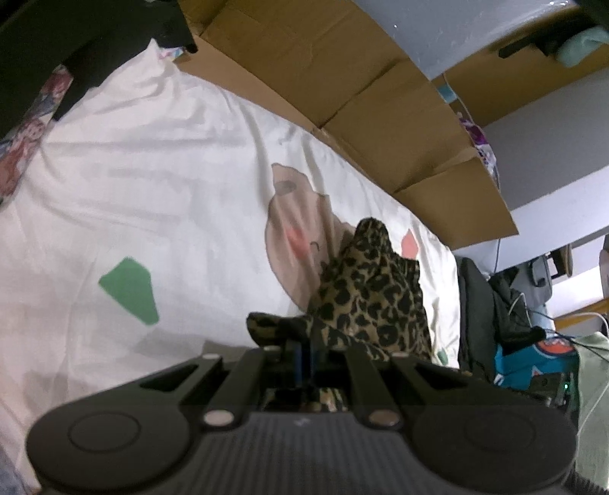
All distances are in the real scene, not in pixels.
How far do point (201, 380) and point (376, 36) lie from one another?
48.3 centimetres

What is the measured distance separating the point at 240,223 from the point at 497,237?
0.565m

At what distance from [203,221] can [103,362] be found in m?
0.152

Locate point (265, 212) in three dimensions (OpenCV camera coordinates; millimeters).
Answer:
(-41, -59, 297)

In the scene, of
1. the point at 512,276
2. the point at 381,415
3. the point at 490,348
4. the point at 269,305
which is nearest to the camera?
the point at 381,415

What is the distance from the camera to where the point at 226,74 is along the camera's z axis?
1.198ft

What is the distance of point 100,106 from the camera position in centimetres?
18.1

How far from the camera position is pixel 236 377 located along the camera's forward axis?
0.079 meters

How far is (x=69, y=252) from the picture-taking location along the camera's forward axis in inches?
6.27

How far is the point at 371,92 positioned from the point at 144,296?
448 mm

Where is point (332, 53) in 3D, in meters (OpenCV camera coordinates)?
(0.047, -0.348, 0.359)

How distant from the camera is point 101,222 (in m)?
0.182

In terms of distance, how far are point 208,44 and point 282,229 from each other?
38.6 cm

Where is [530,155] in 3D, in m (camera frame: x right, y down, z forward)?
(0.632, -0.313, 0.541)

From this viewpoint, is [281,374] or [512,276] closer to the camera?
[281,374]

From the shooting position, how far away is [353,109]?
0.432 m

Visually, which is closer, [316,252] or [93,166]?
[93,166]

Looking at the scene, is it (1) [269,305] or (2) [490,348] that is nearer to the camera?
(1) [269,305]

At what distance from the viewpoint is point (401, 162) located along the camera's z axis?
0.493 metres

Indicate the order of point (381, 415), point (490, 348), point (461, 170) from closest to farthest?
point (381, 415)
point (461, 170)
point (490, 348)

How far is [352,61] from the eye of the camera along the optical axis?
362 millimetres

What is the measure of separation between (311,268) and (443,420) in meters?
0.270

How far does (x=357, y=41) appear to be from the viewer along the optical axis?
13.03 inches
